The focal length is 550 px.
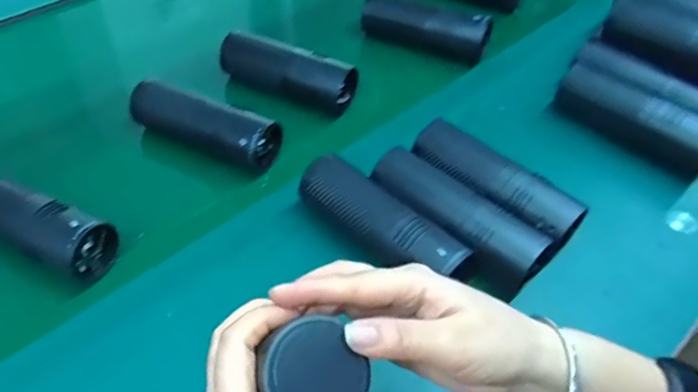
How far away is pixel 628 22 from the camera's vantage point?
0.64 meters

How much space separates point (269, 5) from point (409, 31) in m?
1.59

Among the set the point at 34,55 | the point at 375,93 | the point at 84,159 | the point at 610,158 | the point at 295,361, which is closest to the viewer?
the point at 295,361

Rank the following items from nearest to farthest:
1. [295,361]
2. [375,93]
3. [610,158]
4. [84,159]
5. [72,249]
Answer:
1. [295,361]
2. [72,249]
3. [610,158]
4. [375,93]
5. [84,159]

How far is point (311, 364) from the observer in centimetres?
26.0

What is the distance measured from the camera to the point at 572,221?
48.2cm

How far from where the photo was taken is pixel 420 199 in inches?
19.20

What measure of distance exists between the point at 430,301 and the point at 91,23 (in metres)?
1.98

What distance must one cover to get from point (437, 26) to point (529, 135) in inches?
6.91

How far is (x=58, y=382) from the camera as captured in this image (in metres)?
0.46

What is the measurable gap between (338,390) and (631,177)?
0.47 metres

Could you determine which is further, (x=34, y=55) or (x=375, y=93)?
(x=34, y=55)

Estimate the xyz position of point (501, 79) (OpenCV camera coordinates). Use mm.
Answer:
(188, -144, 697)

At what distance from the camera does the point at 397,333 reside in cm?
26.9

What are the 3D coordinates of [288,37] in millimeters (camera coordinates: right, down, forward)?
(-250, -653, 2273)

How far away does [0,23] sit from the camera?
5.722ft

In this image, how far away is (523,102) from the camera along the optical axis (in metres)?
0.66

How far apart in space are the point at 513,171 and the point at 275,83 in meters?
0.29

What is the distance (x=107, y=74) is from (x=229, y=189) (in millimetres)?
1625

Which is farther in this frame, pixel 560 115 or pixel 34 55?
pixel 34 55

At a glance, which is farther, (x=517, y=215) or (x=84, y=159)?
(x=84, y=159)

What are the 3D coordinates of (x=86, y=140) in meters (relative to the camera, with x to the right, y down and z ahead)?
(-1.017, -0.213, 2.086)

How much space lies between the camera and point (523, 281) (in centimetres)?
46.5
